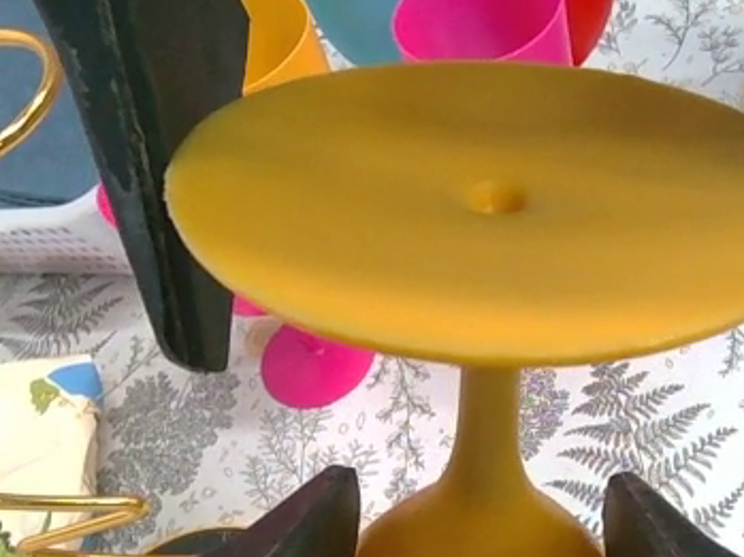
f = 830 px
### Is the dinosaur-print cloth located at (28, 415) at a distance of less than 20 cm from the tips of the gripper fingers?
No.

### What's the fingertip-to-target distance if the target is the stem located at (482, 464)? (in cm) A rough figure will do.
3 cm.

